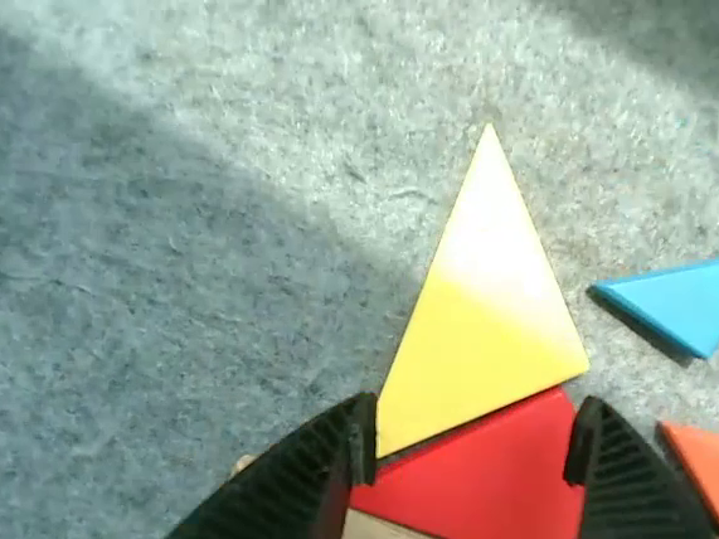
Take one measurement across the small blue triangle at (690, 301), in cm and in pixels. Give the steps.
True size ≈ 2.4 cm
Endpoints: (684, 267), (701, 356)
Apparent size = √((701 − 684)² + (356 − 267)²) = 91 px
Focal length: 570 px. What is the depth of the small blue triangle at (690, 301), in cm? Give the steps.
Depth = focal length × true size ÷ apparent size = 570 × 2.4 ÷ 91 = 15.0 cm
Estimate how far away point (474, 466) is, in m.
0.156
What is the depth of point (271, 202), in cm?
16.0
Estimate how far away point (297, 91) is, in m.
0.158
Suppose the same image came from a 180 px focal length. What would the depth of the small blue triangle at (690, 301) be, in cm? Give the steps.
Depth = focal length × true size ÷ apparent size = 180 × 2.4 ÷ 91 = 4.7 cm
